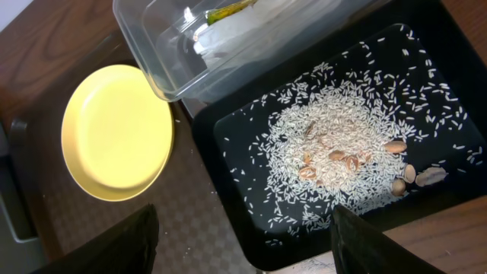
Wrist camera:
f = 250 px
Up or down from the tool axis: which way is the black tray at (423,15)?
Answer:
up
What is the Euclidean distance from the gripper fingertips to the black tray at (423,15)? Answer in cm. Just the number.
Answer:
28.0
